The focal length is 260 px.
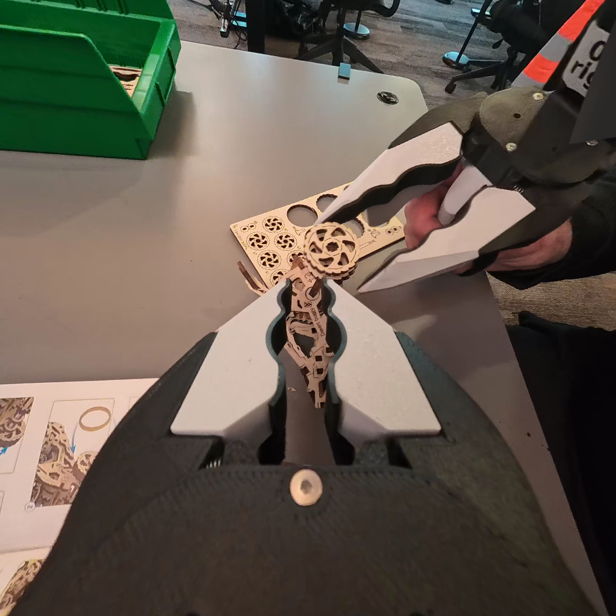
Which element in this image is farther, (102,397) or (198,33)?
(198,33)

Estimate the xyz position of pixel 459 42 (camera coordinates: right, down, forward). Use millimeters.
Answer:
(1425, -2496, 2430)

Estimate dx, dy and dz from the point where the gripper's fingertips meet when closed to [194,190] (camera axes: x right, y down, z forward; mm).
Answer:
(-119, -108, 119)

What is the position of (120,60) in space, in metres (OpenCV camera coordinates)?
(-0.249, -0.328, 0.342)

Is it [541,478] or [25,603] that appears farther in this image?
[541,478]

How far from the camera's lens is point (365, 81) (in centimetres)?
42.1

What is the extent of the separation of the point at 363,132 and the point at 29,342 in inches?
16.57

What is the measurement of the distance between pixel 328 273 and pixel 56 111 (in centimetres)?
29.3

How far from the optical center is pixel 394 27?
7.850 ft

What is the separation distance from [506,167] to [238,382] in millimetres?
182

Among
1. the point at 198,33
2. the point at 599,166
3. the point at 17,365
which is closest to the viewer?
the point at 599,166

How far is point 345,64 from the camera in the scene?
42.8 centimetres

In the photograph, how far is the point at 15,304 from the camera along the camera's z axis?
196mm

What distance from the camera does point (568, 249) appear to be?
20.2 centimetres

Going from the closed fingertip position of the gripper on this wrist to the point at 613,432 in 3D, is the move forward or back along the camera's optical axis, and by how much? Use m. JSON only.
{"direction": "forward", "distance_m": 0.043}

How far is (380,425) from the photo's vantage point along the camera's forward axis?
0.064 metres

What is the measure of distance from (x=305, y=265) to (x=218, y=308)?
0.341 ft

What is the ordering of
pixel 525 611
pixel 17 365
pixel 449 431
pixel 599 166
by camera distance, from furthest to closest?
pixel 17 365 > pixel 599 166 > pixel 449 431 > pixel 525 611

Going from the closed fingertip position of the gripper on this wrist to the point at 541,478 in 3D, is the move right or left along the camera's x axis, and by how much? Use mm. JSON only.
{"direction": "right", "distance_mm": 171}

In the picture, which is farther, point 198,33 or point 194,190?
point 198,33

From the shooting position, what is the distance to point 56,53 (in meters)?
0.191

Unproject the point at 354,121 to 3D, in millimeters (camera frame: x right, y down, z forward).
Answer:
(66, -264, 366)

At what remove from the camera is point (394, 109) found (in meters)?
0.394

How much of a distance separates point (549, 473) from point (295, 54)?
259.6 cm

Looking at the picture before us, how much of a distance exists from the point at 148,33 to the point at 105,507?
0.494 m

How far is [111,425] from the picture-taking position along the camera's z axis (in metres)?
0.154

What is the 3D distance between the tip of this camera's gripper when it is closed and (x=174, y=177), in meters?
0.224
